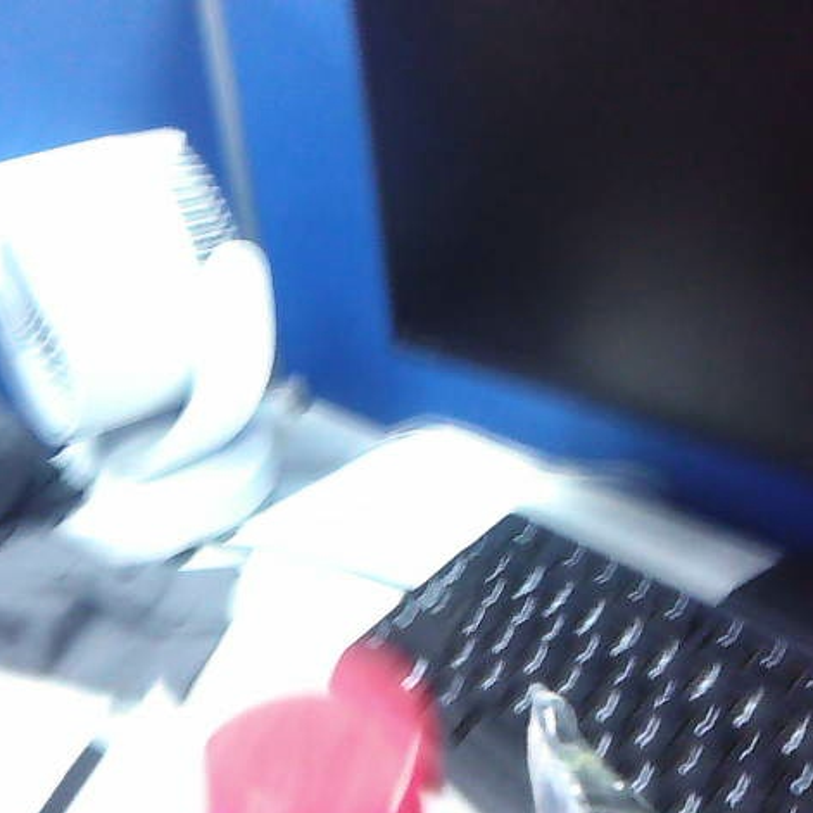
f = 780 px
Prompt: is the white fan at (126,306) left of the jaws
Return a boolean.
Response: true

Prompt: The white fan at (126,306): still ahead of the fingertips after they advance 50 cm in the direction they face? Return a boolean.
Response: false

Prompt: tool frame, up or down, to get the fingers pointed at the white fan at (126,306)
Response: down

